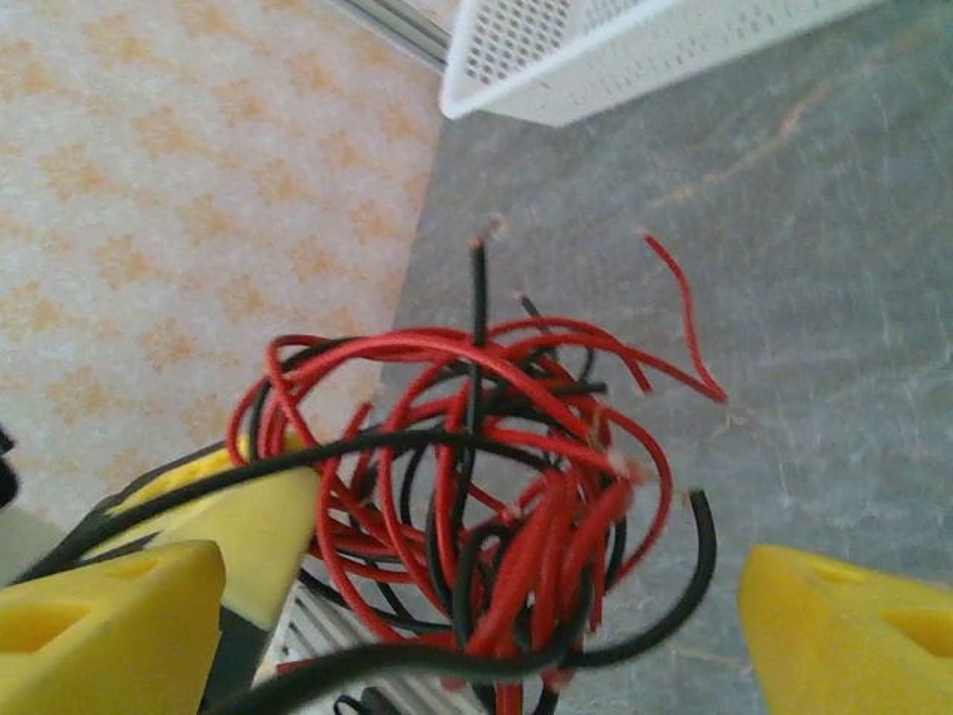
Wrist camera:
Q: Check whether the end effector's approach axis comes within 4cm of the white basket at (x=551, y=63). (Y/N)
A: N.
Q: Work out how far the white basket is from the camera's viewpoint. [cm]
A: About 37.2cm from the camera.
